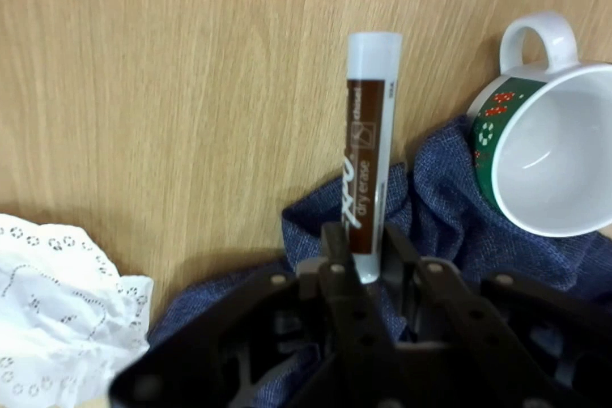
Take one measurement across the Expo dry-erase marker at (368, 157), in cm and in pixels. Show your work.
Real size ~ 1.6 cm
Edge pixels: (344, 156), (390, 158)
Size in the image = sqrt((390 - 344)**2 + (158 - 156)**2) = 46 px
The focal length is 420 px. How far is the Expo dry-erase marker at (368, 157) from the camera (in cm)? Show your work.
Depth = focal length * real size / size in the image = 420 * 1.6 / 46 = 14.6 cm
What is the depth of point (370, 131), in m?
0.138
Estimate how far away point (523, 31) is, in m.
0.292
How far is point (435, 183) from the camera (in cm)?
34.9
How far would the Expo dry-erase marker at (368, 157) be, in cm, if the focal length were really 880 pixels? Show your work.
Depth = focal length * real size / size in the image = 880 * 1.6 / 46 = 30.6 cm
